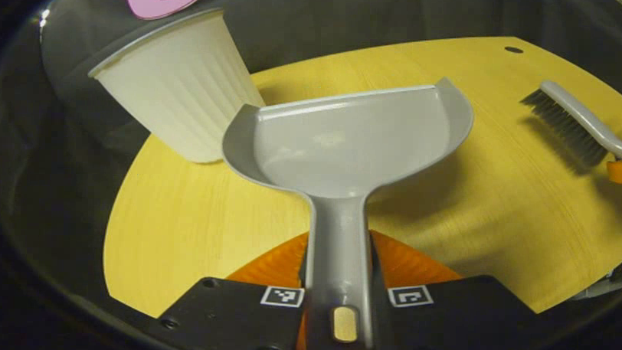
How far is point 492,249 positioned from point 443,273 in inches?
4.60

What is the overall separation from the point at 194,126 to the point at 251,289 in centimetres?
25.6

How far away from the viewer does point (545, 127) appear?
0.681 feet

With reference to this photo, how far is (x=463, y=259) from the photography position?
0.520ft

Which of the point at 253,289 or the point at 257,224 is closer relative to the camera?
the point at 253,289

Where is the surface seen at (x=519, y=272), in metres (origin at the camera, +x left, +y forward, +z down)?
(-0.161, 0.128, 0.098)

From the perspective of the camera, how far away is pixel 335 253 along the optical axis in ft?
0.378

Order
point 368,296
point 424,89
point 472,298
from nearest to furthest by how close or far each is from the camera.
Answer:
1. point 472,298
2. point 368,296
3. point 424,89

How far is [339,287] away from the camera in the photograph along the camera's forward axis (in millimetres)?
101

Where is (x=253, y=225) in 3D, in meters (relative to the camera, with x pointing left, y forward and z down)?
(0.059, 0.244, 0.060)

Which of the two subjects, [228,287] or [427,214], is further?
[427,214]

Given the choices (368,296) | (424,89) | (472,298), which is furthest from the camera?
(424,89)

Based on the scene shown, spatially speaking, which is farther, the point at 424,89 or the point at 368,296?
the point at 424,89

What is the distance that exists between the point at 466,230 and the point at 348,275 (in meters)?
0.134

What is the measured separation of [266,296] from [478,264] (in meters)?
0.167

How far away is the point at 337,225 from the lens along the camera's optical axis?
4.98 inches

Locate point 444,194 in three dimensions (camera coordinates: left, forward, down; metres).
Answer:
(-0.124, 0.205, 0.024)

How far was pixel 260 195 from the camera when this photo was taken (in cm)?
27.3

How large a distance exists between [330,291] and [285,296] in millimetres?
31

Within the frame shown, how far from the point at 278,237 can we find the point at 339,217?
0.379 feet

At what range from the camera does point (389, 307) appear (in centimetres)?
6.5

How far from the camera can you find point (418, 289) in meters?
0.071

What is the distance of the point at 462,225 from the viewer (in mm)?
179
